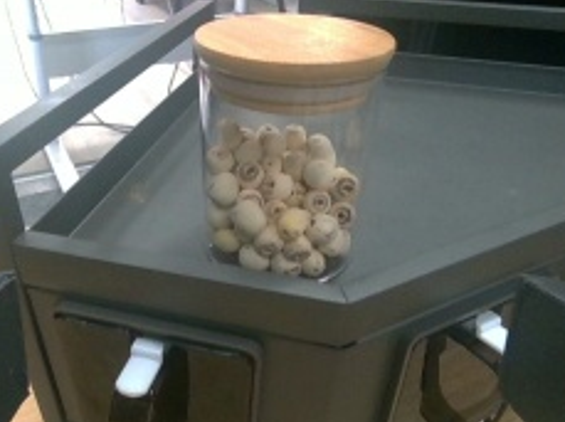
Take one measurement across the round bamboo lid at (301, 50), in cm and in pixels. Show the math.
Real size ≈ 6.0 cm
Edge pixels: (198, 50), (393, 50)
Size in the image = 393 - 198 = 195 px
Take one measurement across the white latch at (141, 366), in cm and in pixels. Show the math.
Real size ≈ 2.4 cm
Edge pixels: (129, 397), (154, 338)
Size in the image = sqrt((154 - 129)^2 + (397 - 338)^2) = 64 px
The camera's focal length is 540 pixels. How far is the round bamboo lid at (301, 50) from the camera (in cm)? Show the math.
Distance = focal length * real size / size in the image = 540 * 6.0 / 195 = 16.6 cm
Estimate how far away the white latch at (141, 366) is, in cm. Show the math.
Distance = focal length * real size / size in the image = 540 * 2.4 / 64 = 20.2 cm
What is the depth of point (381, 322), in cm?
18.6
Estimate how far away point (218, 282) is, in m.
0.181
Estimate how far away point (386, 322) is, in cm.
18.8
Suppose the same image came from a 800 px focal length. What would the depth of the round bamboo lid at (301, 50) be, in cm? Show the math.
Distance = focal length * real size / size in the image = 800 * 6.0 / 195 = 24.6 cm
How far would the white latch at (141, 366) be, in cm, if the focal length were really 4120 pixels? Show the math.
Distance = focal length * real size / size in the image = 4120 * 2.4 / 64 = 154.5 cm
